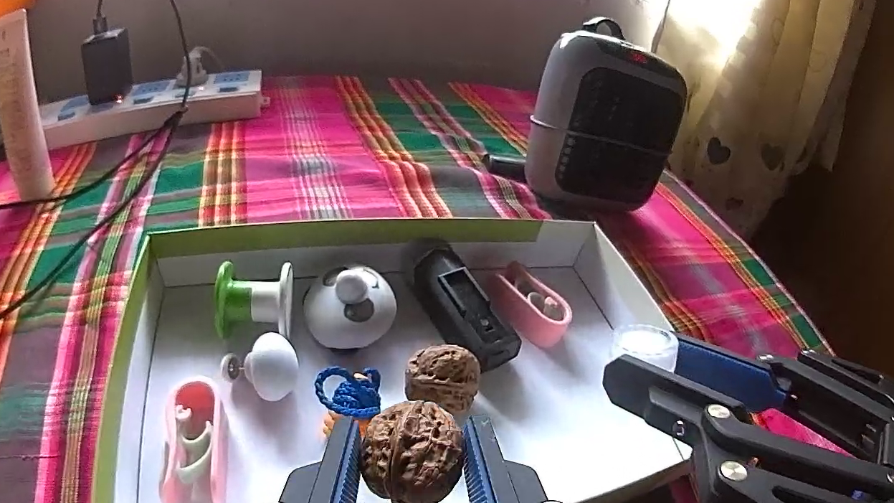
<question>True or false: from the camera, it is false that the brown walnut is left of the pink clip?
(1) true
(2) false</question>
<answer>(1)</answer>
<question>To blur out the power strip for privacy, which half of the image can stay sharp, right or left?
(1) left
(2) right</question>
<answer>(2)</answer>
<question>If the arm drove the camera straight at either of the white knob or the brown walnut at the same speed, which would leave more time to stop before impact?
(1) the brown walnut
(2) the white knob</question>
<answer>(2)</answer>
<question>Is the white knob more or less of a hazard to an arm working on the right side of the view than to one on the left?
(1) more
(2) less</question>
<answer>(2)</answer>
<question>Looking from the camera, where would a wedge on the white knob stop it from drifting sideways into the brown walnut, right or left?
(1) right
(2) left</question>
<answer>(1)</answer>
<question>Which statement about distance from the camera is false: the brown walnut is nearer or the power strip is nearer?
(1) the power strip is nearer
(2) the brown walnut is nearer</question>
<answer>(1)</answer>
